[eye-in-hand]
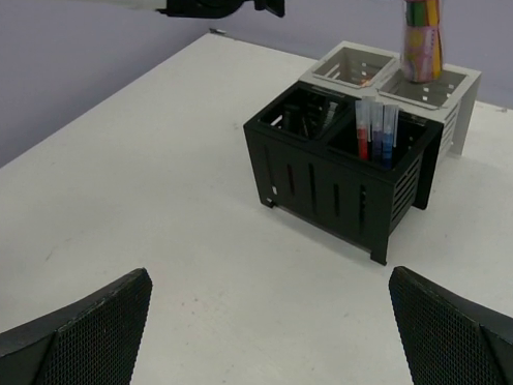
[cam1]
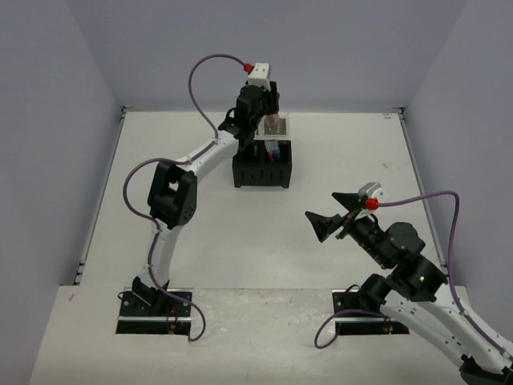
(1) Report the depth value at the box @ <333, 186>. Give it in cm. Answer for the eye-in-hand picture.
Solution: ~42.3 cm.
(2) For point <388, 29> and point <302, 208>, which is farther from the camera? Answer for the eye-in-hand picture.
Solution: Point <388, 29>.
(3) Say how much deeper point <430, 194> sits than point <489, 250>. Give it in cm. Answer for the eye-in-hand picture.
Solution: ~7.1 cm.
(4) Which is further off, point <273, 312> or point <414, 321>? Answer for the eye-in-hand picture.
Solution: Point <273, 312>.
